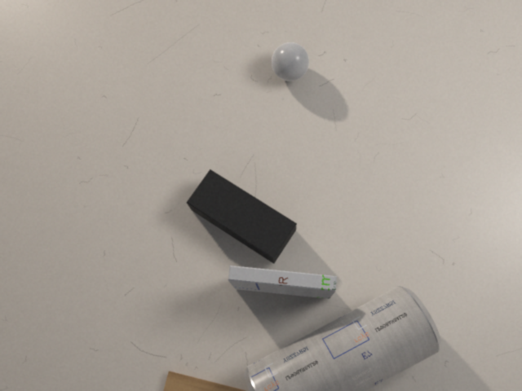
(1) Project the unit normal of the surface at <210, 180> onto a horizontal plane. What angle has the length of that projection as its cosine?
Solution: 90°
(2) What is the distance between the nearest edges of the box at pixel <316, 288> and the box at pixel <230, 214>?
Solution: 13 millimetres
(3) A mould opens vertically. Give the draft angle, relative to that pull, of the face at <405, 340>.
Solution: 73°
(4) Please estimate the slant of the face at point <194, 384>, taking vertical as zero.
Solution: 90°
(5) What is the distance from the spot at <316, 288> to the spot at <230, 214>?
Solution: 93 millimetres
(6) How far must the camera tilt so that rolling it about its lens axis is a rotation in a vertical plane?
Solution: 74°
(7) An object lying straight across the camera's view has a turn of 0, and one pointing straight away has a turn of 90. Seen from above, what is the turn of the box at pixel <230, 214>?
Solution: 33°
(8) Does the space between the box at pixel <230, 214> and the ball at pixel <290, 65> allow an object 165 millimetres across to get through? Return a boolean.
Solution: False
